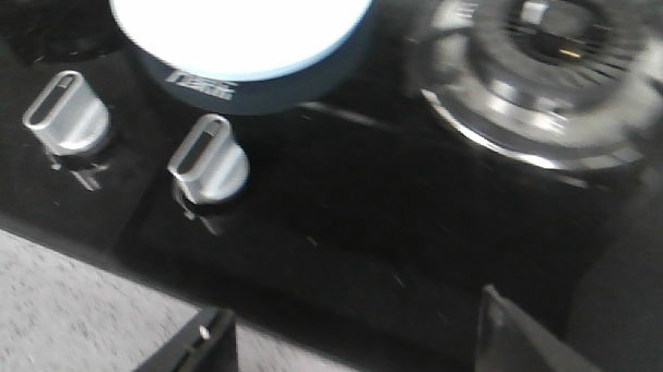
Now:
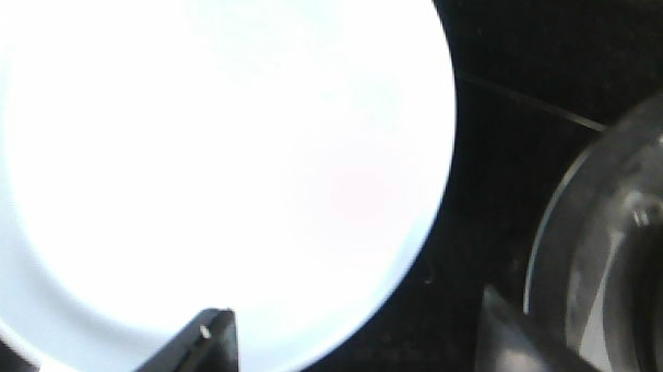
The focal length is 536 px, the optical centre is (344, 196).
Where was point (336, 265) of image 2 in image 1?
[323, 41]
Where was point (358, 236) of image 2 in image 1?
[334, 28]
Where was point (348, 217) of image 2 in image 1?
[328, 24]
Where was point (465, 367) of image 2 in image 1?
[390, 80]
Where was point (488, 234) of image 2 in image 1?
[398, 30]
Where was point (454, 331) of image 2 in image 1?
[383, 67]
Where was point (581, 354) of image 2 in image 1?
[442, 59]
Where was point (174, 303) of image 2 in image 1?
[239, 62]
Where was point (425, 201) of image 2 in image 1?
[364, 2]
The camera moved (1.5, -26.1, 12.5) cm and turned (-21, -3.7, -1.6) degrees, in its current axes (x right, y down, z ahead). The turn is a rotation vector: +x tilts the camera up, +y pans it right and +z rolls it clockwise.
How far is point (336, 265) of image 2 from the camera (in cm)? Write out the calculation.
Same point in image 1: (323, 41)
Lens distortion: small
With the camera's turn undone = (323, 41) rotated by (21, 3.7, 1.6) degrees = (366, -210)
Parallax in y = -210 - 265 = -475 px
Pixels from centre = -210 - 196 = -406 px
Depth = (focal length * move down - pixels from centre * move ahead) / parallax = (536 * (-26.1) - (-406) * 12.5) / (-475) = (-13989.6 - (-5075)) / (-475) = -8914.6 / (-475) = 18.8 cm
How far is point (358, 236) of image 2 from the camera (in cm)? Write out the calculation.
Same point in image 1: (334, 28)
Lens distortion: small
With the camera's turn undone = (334, 28) rotated by (21, 3.7, 1.6) degrees = (380, -229)
Parallax in y = -229 - 236 = -465 px
Pixels from centre = -229 - 196 = -425 px
Depth = (focal length * move down - pixels from centre * move ahead) / parallax = (536 * (-26.1) - (-425) * 12.5) / (-465) = (-13989.6 - (-5312.5)) / (-465) = -8677.1 / (-465) = 18.7 cm
